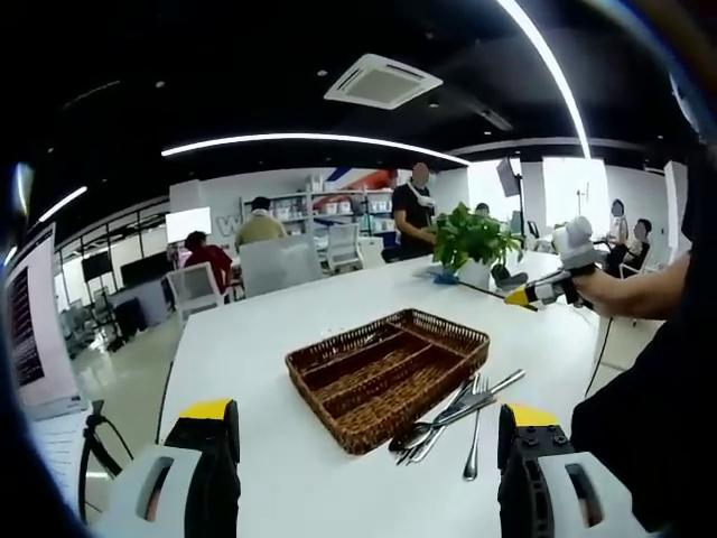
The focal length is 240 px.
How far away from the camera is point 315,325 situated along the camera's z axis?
2.269 ft

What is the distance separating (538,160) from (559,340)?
16.134 ft

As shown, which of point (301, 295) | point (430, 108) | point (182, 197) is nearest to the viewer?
point (301, 295)

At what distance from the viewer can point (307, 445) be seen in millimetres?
285

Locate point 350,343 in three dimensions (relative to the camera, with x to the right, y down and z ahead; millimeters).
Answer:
(-50, 122, 526)

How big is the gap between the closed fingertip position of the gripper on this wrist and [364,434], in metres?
0.191

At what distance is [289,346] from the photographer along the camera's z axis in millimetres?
574

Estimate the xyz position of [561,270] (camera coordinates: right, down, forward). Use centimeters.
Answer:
(29.8, -3.0, 28.5)

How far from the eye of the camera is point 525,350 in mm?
449

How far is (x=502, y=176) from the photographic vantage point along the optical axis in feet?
6.136

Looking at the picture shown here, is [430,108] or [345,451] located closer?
[345,451]

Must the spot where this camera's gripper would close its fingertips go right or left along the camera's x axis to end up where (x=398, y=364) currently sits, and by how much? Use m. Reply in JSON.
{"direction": "right", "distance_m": 0.049}

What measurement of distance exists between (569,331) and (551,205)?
14.982 ft

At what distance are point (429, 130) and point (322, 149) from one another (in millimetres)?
2066

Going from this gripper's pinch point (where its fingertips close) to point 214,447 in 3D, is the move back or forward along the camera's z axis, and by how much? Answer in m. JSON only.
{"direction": "back", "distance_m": 0.064}

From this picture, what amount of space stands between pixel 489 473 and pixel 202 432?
0.316 metres

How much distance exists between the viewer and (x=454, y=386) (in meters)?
0.371

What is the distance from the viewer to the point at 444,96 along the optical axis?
216.8 cm

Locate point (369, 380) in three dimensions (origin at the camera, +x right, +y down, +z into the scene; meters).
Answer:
(-0.005, 0.150, 0.372)

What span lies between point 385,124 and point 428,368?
3.805 metres

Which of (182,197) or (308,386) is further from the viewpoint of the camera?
(182,197)

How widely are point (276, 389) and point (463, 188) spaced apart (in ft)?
18.805

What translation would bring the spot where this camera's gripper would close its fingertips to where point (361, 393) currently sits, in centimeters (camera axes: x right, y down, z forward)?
(-1.5, 12.0, 23.9)

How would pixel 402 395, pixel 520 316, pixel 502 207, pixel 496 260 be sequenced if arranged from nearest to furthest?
pixel 402 395, pixel 520 316, pixel 496 260, pixel 502 207

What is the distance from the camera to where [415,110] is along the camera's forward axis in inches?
102.42

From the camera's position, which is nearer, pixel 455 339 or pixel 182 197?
pixel 455 339

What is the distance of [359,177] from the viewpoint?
15.786 ft
